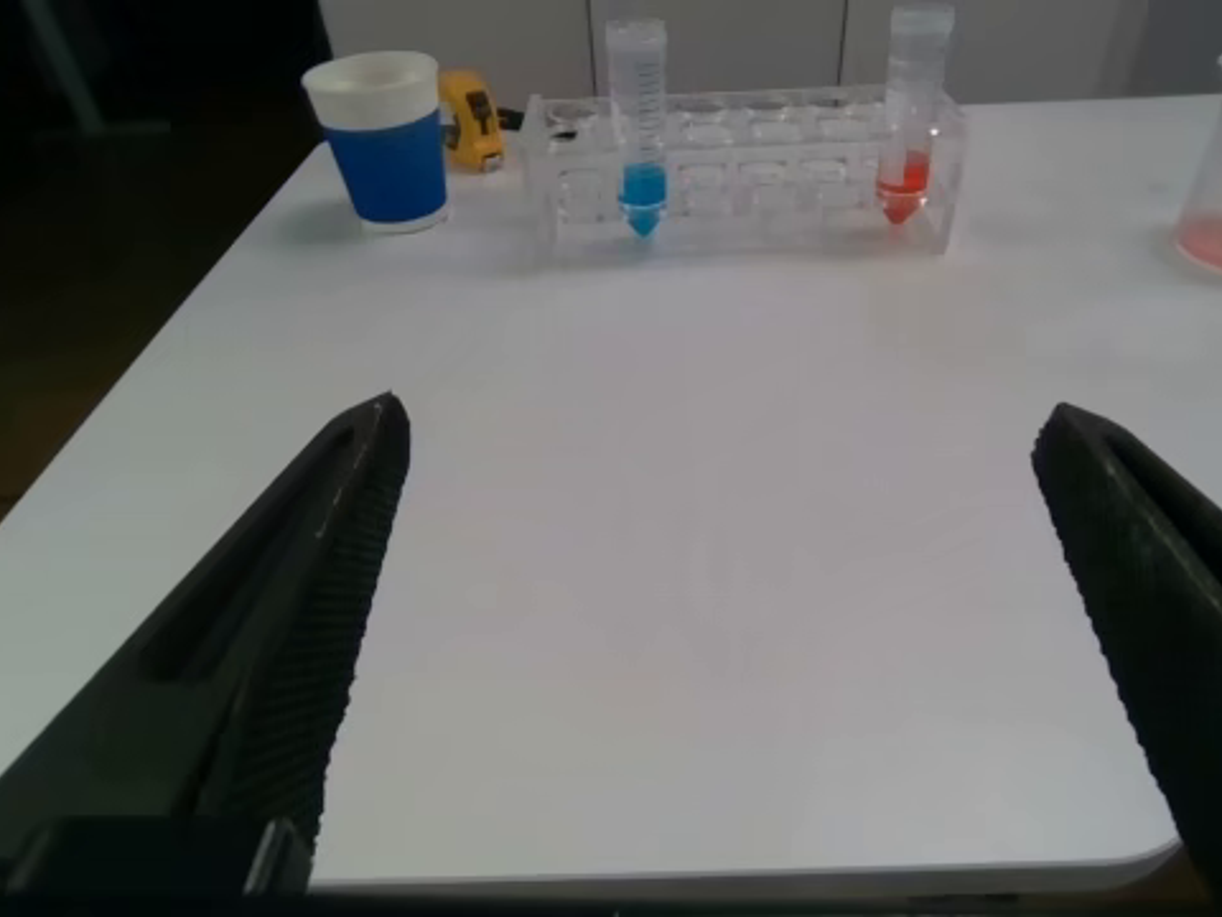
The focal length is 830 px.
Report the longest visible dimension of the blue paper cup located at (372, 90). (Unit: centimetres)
10.5 cm.

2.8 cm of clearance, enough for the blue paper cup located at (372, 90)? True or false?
False.

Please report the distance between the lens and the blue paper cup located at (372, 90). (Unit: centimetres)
45.5 cm.

